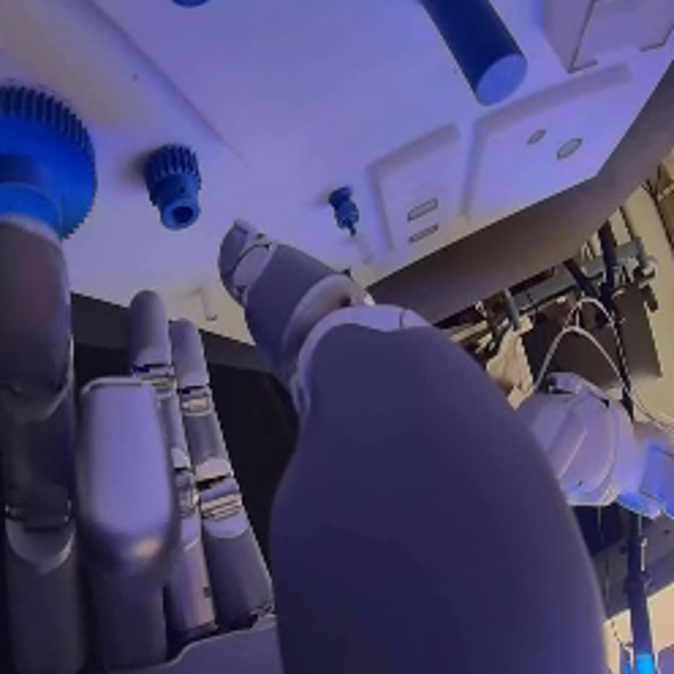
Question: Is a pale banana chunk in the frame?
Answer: No

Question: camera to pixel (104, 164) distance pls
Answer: 4.9 in

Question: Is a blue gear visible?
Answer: Yes

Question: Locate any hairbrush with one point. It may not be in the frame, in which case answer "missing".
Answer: missing

